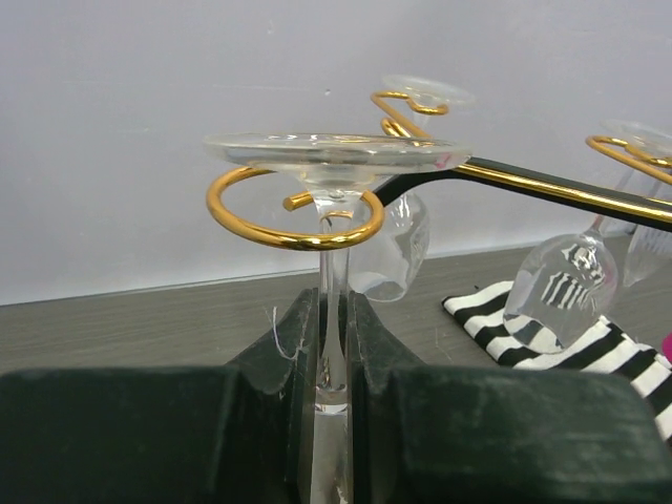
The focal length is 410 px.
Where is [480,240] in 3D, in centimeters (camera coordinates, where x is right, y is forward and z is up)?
(24.1, 68.8, 2.1)

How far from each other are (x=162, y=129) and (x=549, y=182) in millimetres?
367

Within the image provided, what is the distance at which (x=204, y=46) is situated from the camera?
1.271 feet

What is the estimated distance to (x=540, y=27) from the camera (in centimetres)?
50.5

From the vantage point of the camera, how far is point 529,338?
0.35 m

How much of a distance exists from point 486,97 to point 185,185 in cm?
39.5

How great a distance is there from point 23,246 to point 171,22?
28.0 centimetres

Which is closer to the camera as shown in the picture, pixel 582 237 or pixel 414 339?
pixel 582 237

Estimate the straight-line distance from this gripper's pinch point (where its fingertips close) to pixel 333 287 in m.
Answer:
0.03

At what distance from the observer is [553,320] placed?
0.33 m

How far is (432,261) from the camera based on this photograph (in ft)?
2.06

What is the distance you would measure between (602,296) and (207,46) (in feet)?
1.33

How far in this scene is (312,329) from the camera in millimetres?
105

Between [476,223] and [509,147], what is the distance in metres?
0.13

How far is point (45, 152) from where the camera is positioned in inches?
15.35

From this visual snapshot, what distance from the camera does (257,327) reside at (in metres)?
0.47

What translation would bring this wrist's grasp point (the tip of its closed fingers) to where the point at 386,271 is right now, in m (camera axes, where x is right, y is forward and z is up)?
(0.048, 0.227, 0.001)

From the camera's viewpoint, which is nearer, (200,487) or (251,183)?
(200,487)

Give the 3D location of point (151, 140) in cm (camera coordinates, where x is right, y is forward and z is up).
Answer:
(-18.9, 41.8, 11.6)

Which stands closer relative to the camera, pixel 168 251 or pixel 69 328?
pixel 69 328

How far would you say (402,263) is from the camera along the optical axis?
1.215ft

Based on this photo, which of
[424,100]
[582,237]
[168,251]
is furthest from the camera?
[168,251]

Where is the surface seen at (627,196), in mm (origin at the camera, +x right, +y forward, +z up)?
(135, 188, 26)

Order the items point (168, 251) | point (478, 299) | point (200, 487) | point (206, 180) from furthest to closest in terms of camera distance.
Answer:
point (478, 299)
point (168, 251)
point (206, 180)
point (200, 487)

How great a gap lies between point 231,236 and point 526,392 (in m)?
0.51

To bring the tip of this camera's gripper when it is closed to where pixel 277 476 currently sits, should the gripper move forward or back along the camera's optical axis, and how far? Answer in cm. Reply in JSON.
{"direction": "back", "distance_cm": 9.0}

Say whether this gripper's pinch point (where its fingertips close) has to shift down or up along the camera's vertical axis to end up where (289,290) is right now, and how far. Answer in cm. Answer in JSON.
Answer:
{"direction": "down", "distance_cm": 3.0}
